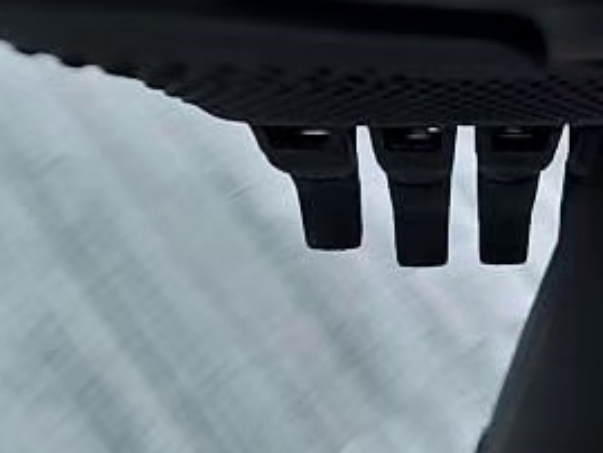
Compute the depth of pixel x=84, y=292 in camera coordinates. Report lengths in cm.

71.3 cm

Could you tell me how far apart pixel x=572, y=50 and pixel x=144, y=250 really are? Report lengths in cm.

67.7 cm

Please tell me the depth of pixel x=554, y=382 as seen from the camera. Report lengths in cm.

8.2 cm

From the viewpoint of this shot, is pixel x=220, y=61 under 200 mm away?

Yes

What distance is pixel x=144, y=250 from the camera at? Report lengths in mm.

719 mm

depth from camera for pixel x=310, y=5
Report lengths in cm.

6.5 cm

